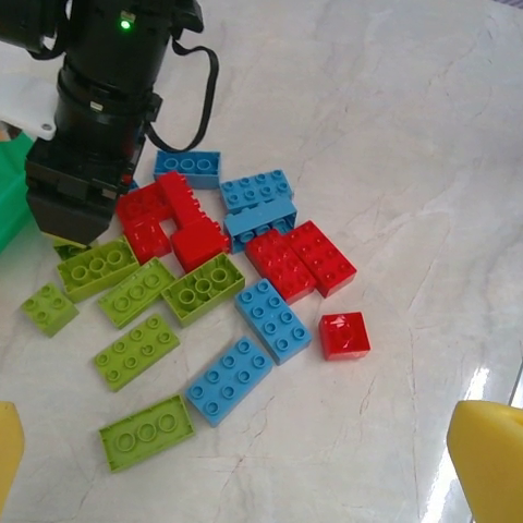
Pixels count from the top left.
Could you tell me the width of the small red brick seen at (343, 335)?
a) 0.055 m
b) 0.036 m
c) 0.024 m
b
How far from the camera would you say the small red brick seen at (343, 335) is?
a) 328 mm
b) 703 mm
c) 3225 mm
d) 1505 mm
a
